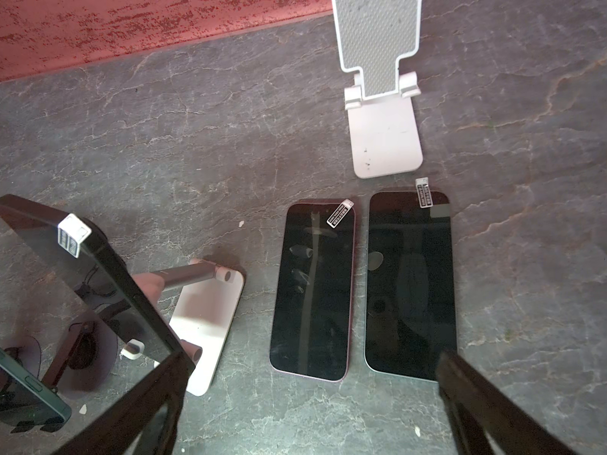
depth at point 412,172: 0.253 m.
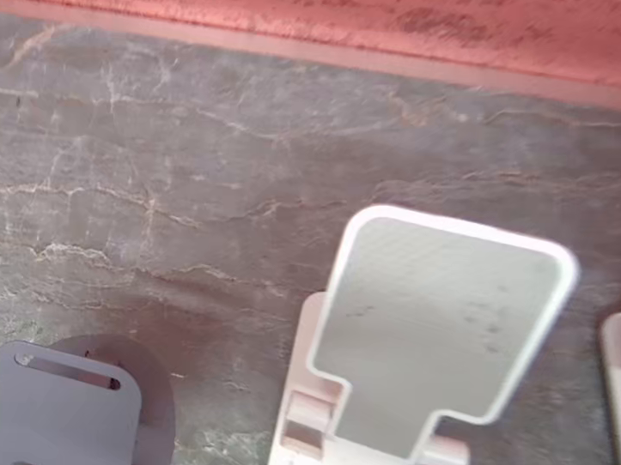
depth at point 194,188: 0.341 m.
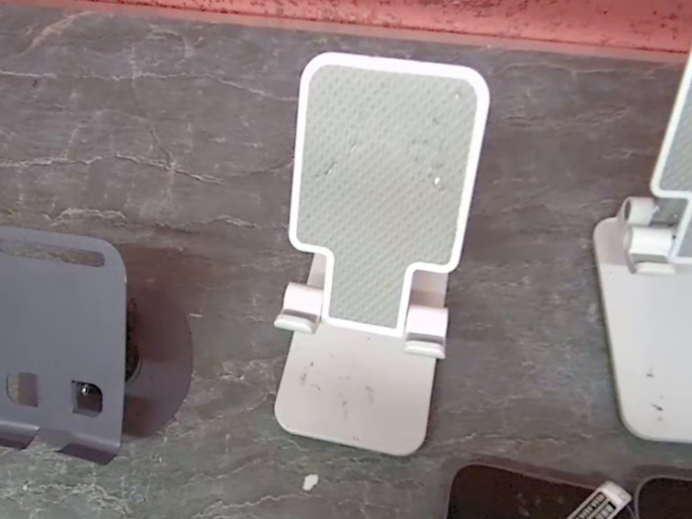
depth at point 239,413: 0.300 m.
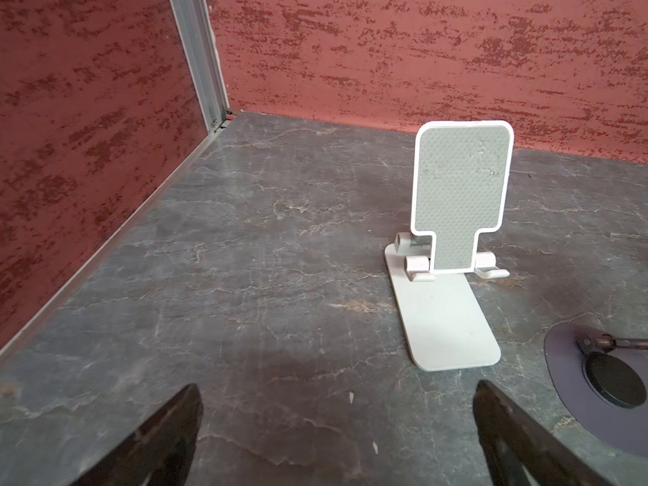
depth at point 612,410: 0.175 m.
